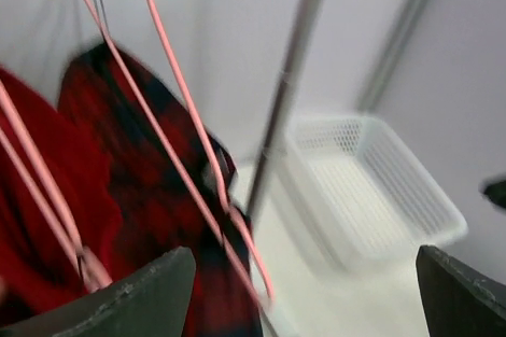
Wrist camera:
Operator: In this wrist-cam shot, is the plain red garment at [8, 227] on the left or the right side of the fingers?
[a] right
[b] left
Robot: [b]
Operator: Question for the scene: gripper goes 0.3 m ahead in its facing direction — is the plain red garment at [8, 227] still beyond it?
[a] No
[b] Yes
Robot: [a]
